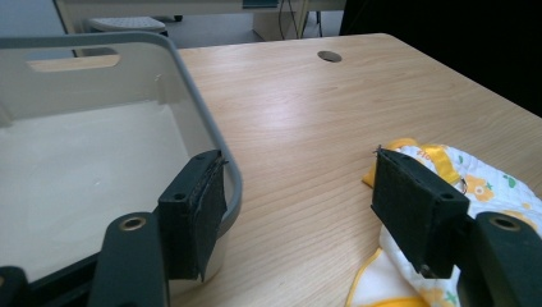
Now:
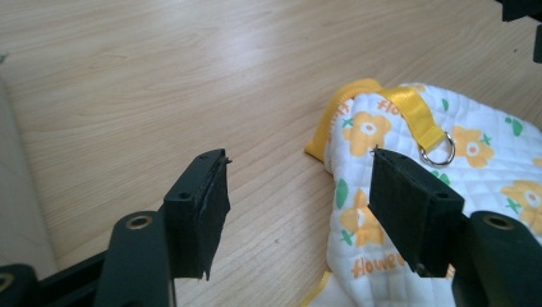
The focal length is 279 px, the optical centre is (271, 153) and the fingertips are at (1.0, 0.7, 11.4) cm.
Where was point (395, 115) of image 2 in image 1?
[427, 160]
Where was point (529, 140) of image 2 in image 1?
[521, 191]
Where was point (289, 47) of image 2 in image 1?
[350, 113]
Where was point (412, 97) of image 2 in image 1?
[439, 152]
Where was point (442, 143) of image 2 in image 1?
[458, 183]
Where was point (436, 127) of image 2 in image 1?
[454, 172]
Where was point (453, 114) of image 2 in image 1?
[466, 166]
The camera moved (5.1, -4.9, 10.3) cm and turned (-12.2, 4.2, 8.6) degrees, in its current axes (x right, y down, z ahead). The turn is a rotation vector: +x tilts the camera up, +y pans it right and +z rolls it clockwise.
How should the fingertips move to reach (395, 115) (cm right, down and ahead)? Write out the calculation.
In image 1: (427, 160)
Lens distortion: small
Corrected for the turn = (427, 160) rotated by (12.2, -4.2, -8.6) degrees = (400, 79)
Shift in y = 79 - 115 = -36 px
Pixels from centre = 79 - 153 = -74 px
Depth = (focal length × move down - pixels from centre × move ahead) / shift = (279 × (-4.9) - (-74) × 10.3) / (-36) = (-1367.1 - (-762.2)) / (-36) = -604.9 / (-36) = 16.8 cm
Right of the camera = (x - centre x) × depth / focal length = (395 - 271) × 16.8 / 279 = 7.5 cm
Down from the camera = (y - centre y) × depth / focal length = (115 - 153) × 16.8 / 279 = -2.3 cm
Offset = (right, down, depth) - fingertips = (7.5, -2.3, 16.8) - (1.0, 0.7, 11.4) = (6.5, -3.0, 5.4) cm
Between the fingers? no
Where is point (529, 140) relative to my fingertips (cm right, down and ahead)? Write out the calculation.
In image 1: (521, 191)
Lens distortion: small
Corrected for the turn = (521, 191) rotated by (12.2, -4.2, -8.6) degrees = (486, 97)
Shift in x = 486 - 529 = -43 px
Pixels from centre = 486 - 271 = 215 px
Depth = (focal length × move right - pixels from centre × move ahead) / shift = (279 × 5.1 - 215 × 10.3) / (-43) = (1422.9 - 2214.5) / (-43) = -791.6 / (-43) = 18.4 cm
Right of the camera ≈ 17.3 cm
Down from the camera ≈ -0.9 cm
Offset = (right, down, depth) - fingertips = (17.3, -0.9, 18.4) - (1.0, 0.7, 11.4) = (16.3, -1.6, 7.0) cm
Between the fingers? no
